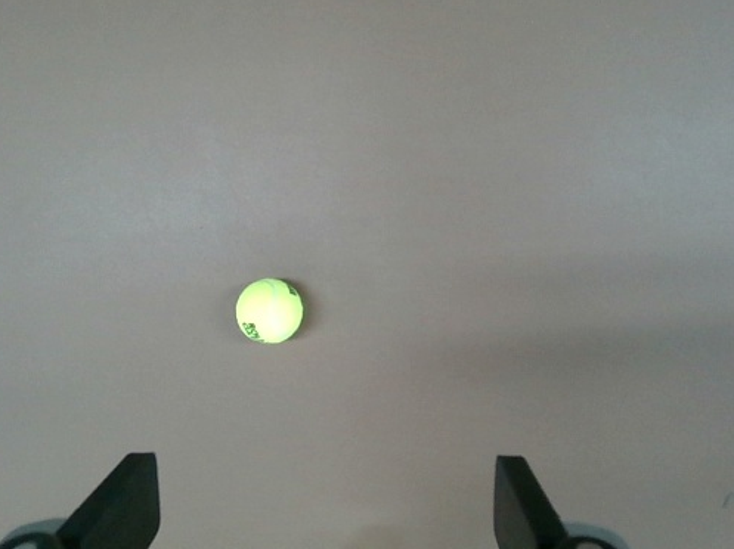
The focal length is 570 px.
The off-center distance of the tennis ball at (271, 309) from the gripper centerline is 8.2 centimetres left.
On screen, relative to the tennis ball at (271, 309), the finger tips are lower.
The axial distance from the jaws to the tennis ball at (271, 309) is 41.3 centimetres.
